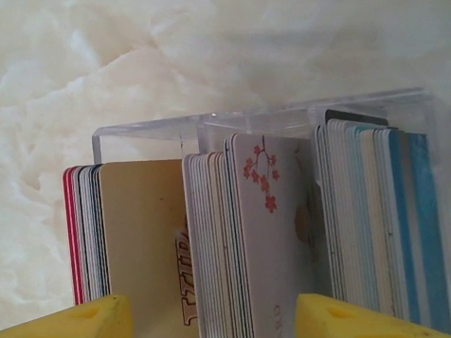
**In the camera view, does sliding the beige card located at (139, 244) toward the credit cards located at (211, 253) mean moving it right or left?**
Right

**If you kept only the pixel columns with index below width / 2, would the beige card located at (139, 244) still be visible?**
Yes

